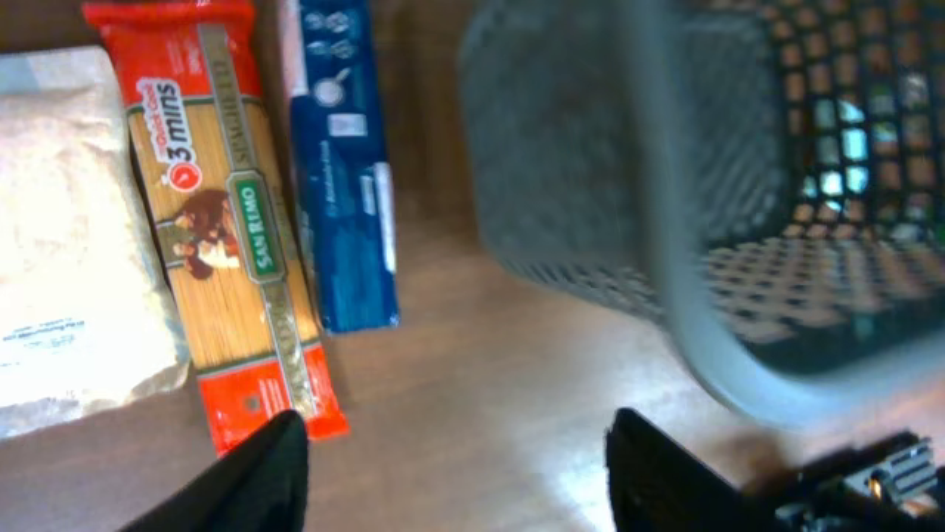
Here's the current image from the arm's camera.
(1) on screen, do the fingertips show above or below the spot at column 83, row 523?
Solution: above
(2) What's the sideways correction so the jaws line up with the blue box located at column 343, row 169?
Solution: left: 8.5 cm
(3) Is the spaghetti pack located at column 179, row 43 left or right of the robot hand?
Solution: left
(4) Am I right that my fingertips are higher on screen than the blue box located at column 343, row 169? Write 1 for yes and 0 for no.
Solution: 0
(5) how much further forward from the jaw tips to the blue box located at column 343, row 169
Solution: 23.9 cm
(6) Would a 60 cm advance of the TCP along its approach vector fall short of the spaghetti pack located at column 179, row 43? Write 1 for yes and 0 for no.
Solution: 0
